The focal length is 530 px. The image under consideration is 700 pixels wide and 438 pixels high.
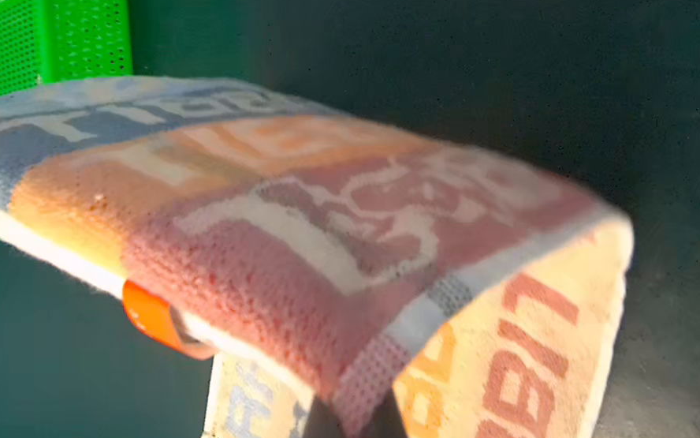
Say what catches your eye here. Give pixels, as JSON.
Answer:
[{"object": "tag", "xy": [158, 314]}]

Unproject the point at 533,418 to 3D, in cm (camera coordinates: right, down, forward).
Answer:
(9.4, 9.2, 30.0)

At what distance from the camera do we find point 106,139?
165 mm

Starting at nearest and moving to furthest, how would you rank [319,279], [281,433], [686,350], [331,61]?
[319,279], [686,350], [331,61], [281,433]

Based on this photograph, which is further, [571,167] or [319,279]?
[571,167]

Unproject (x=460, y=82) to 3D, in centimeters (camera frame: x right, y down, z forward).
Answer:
(6.4, -7.5, 29.9)

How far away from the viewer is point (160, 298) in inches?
4.66

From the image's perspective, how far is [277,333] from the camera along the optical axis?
0.323 feet

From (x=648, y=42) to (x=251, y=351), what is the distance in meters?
0.238

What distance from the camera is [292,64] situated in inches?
14.23

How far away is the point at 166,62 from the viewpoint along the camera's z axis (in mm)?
431

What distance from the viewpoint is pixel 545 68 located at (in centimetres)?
27.3

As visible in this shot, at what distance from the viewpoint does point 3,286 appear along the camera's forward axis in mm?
649

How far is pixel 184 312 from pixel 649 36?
24.2cm

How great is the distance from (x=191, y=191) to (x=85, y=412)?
0.526m

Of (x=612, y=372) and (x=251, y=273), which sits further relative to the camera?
(x=612, y=372)

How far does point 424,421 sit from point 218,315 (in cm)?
24.7

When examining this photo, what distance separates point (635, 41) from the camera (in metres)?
0.248
